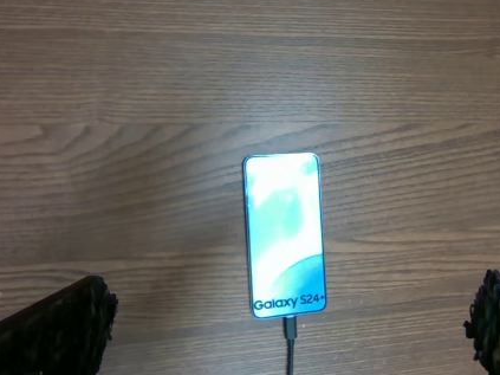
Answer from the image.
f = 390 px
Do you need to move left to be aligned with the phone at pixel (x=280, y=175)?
Yes.

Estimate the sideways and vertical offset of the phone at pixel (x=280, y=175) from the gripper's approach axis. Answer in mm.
Left 18 millimetres / down 106 millimetres.

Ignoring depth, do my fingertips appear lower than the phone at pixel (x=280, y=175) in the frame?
Yes.

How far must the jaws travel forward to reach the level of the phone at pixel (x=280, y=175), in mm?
264 millimetres.

